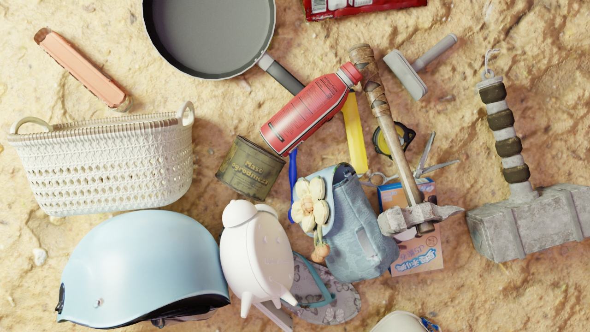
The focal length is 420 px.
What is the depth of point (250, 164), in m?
0.63
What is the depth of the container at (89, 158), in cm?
63.3
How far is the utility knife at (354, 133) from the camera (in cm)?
69.3
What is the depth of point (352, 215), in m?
0.59
